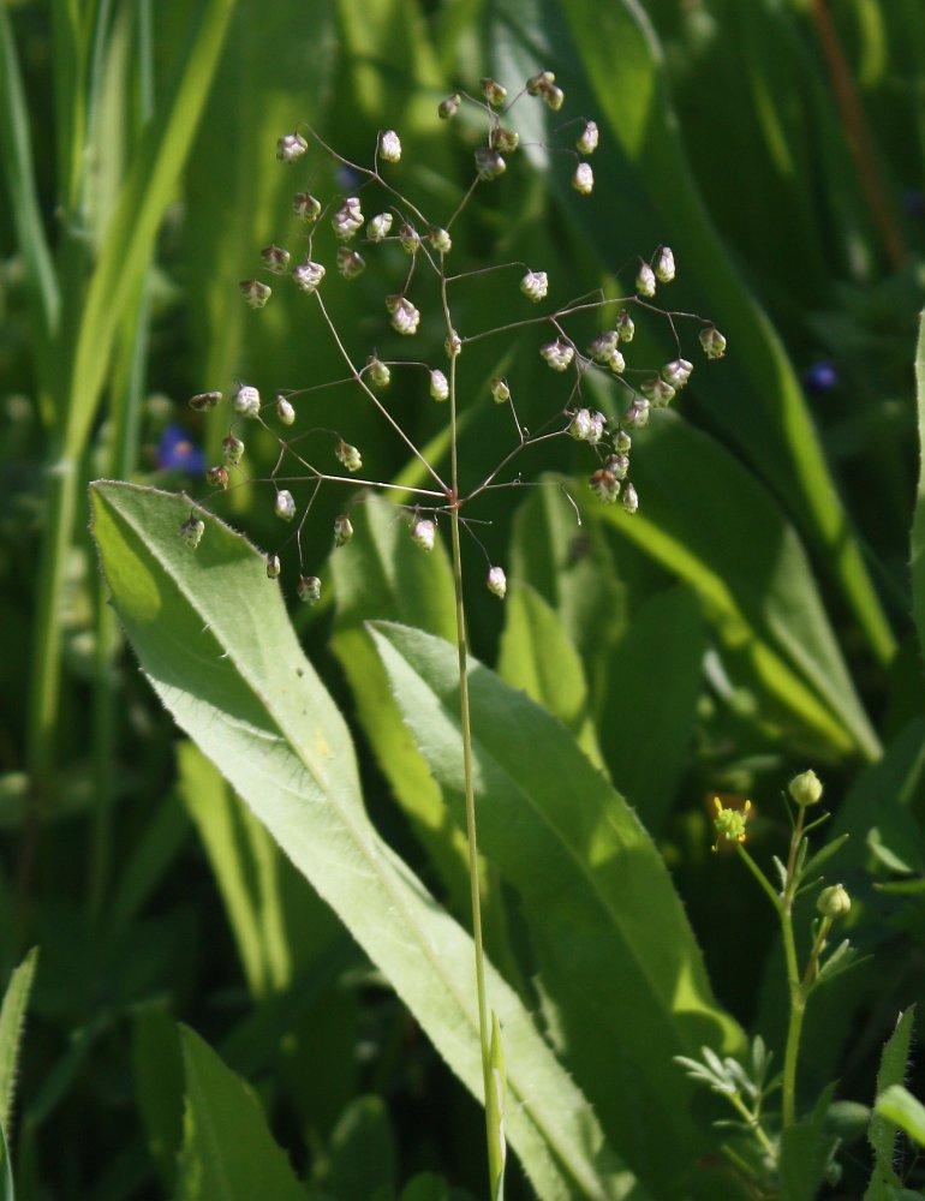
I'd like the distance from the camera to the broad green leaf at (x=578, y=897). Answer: 32.8 cm
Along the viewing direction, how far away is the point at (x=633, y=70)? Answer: 41.0 cm
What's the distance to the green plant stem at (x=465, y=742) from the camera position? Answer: 28.0 cm
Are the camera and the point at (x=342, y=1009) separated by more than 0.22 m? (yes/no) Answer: yes
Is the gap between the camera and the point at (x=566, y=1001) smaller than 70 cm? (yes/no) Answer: yes
